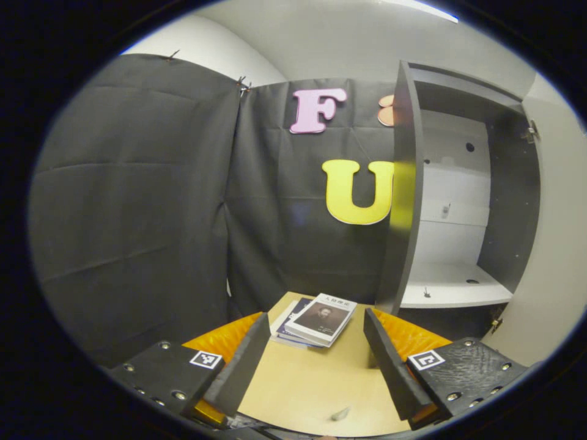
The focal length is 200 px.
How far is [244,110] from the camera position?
986mm

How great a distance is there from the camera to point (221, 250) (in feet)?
3.185

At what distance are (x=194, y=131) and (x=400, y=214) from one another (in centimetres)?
97.5

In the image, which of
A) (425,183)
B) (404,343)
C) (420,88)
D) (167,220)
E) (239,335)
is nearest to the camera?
(404,343)

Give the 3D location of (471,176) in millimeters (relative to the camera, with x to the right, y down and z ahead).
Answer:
(611, -181, 450)

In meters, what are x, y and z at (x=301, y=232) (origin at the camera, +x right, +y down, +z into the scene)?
(0.035, 0.066, 0.909)

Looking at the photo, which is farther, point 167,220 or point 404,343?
point 167,220

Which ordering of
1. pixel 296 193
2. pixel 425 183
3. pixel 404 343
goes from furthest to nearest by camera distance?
pixel 296 193
pixel 425 183
pixel 404 343

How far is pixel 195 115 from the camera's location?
77.1 centimetres

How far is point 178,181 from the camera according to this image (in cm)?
76.3

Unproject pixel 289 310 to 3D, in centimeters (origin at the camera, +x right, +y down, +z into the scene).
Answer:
(-2.7, 43.3, 75.0)

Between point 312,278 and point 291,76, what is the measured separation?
292.5cm

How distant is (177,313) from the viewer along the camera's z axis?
28.11 inches

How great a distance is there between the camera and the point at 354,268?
0.835 metres

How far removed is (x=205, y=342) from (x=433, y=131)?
807mm

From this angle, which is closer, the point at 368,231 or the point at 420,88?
the point at 420,88

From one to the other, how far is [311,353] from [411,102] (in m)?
0.867

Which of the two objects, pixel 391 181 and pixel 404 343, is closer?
pixel 404 343

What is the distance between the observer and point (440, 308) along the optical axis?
1.651ft

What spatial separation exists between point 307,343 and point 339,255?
46.2cm

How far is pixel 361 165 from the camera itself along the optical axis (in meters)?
0.817

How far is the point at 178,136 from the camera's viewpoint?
0.719m

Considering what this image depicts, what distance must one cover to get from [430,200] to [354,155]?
43.6cm
